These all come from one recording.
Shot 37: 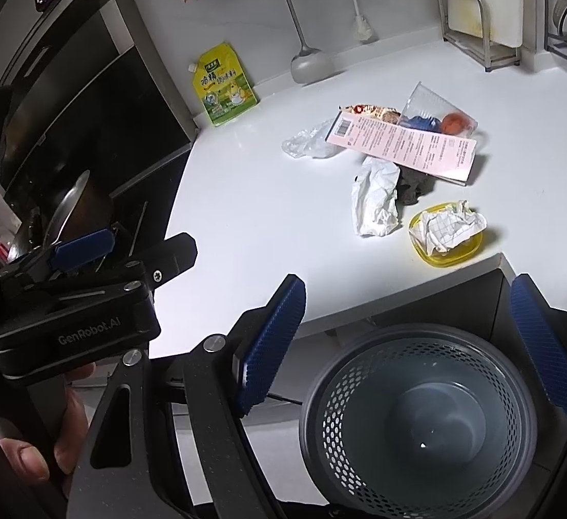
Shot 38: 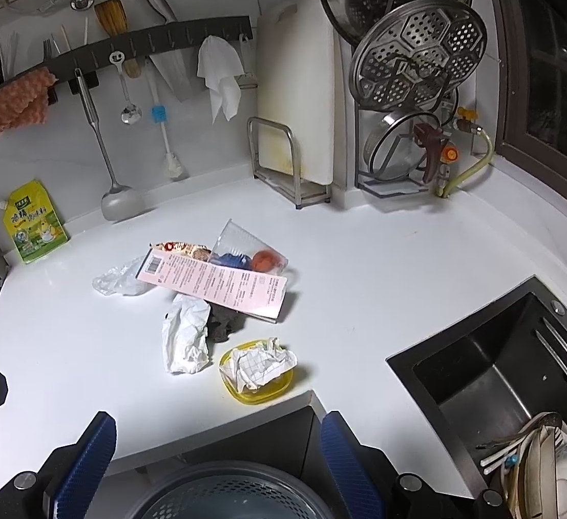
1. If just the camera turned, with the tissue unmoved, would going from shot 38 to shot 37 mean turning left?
yes
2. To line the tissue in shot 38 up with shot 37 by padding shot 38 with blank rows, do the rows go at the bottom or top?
bottom
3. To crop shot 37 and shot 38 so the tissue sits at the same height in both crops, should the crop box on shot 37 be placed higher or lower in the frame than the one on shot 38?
higher
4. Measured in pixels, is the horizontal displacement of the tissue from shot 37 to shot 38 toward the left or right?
left
